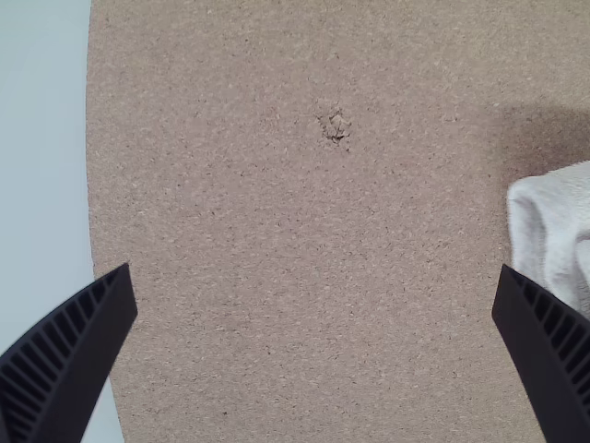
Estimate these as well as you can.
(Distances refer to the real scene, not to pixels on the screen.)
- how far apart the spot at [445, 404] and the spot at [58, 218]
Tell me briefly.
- Estimated: 21.5 cm.
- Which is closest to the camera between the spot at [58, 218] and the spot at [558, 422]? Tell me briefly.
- The spot at [558, 422] is closest.
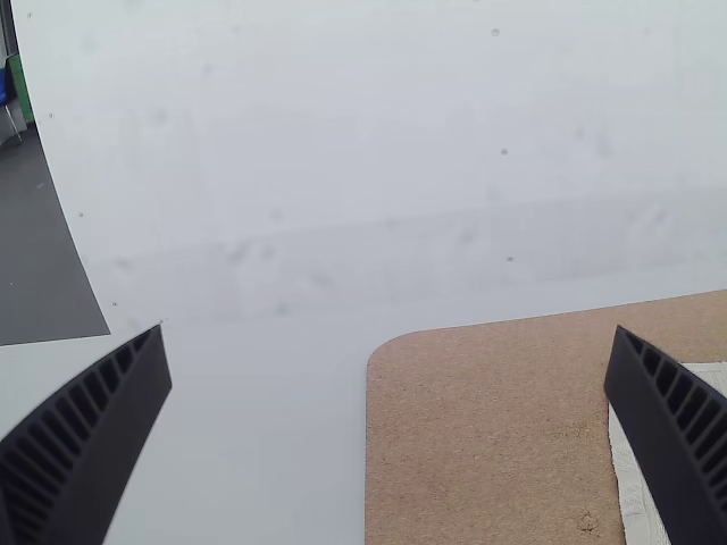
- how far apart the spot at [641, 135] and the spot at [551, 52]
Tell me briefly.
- Estimated: 15.6 cm.
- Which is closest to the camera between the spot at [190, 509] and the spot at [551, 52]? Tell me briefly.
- The spot at [190, 509] is closest.
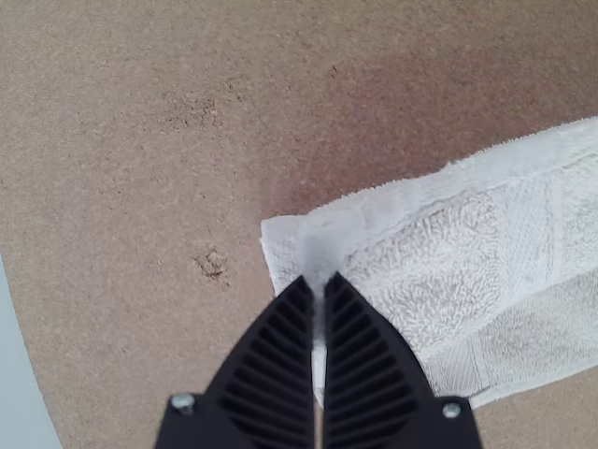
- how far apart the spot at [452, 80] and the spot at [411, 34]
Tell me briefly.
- Estimated: 3.0 cm.
